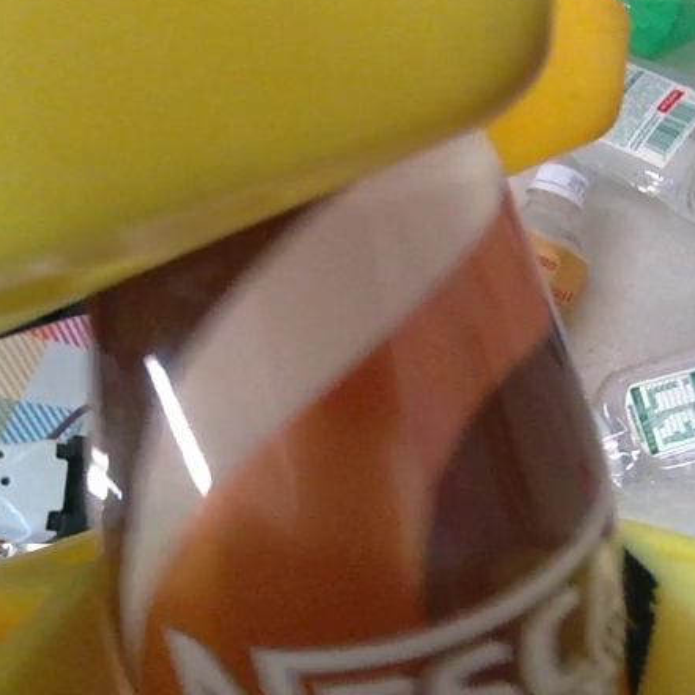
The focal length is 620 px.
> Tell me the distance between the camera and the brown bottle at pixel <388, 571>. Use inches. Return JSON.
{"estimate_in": 2.1}
